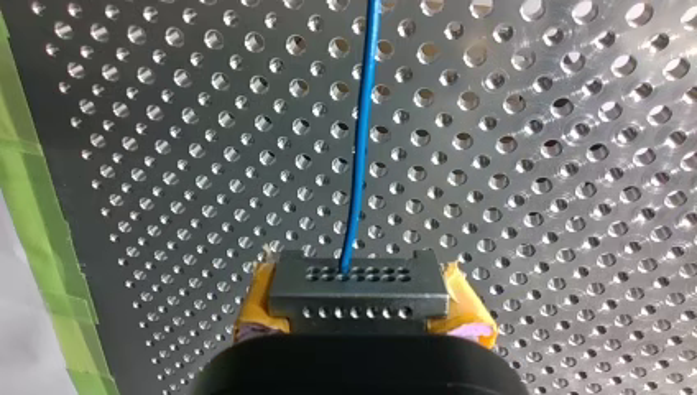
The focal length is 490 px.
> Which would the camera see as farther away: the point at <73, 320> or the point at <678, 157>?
point at <73, 320>
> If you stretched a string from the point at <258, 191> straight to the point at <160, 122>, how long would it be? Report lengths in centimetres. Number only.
6.3
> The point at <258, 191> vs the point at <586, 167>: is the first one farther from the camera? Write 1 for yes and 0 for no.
1
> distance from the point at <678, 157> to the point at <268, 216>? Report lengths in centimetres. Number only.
20.6
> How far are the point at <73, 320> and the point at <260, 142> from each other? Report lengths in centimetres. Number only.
23.7
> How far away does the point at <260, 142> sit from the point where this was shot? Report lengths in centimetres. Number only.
25.9
